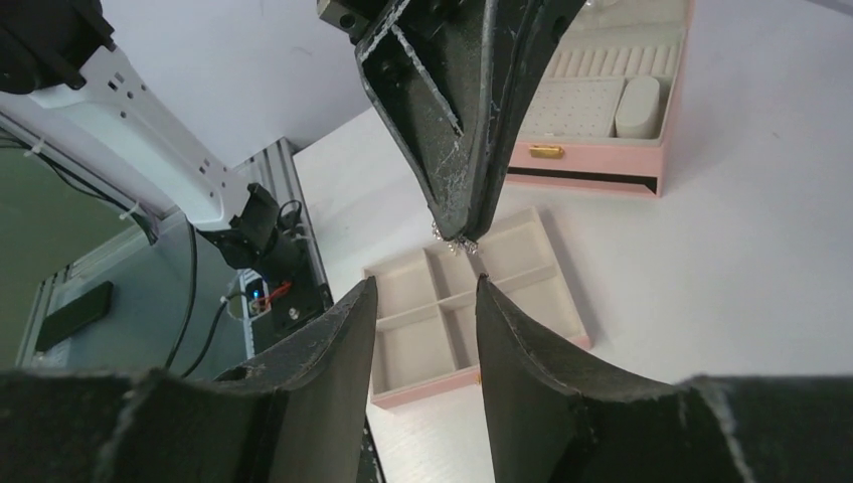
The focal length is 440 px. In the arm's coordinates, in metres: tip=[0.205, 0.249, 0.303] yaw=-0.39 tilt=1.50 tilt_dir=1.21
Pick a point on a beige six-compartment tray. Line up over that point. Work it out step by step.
Beige six-compartment tray: pixel (424, 349)
Going straight down, the gripper lands at: (559, 441)
Gap right in the image ≈ -0.124 m
Gap up in the image ≈ 0.100 m
Image right, in the arm's axes = (cos(yaw), sin(yaw)) = (cos(-0.39), sin(-0.39)) = (0.925, -0.380)
Image up, in the arm's axes = (-sin(yaw), cos(yaw)) = (0.380, 0.925)
Move = gap right × image right + gap up × image up = -0.124 × (0.925, -0.380) + 0.100 × (0.380, 0.925) = (-0.077, 0.140) m
Goal = tip + move = (0.205, 0.249) + (-0.077, 0.140) = (0.128, 0.389) m
Length of the move = √((-0.077)² + 0.140²) = 0.160 m
Lined up already (within 0.02 m)? 0.160 ≥ 0.02, so no
